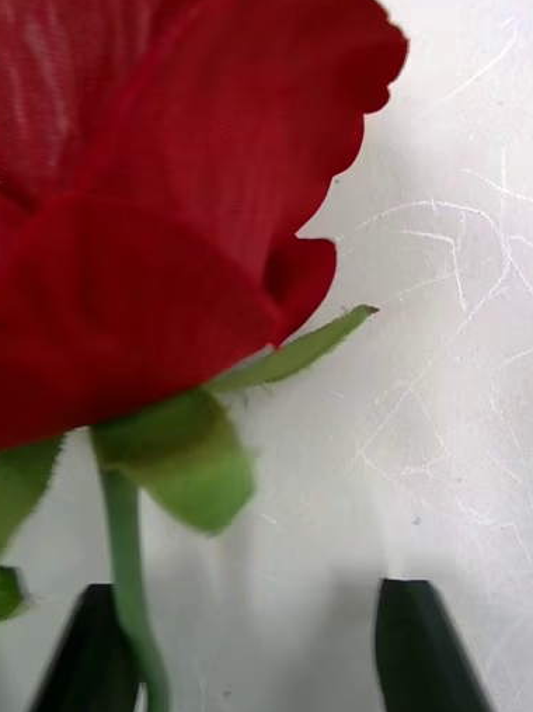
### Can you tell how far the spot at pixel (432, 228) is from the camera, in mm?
114 millimeters

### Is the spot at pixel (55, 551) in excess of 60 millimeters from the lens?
yes

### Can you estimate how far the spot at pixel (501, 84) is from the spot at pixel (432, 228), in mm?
35 millimeters

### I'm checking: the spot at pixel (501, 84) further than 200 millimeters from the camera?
no

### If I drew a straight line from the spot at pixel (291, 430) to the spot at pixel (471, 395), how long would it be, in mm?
37 millimeters

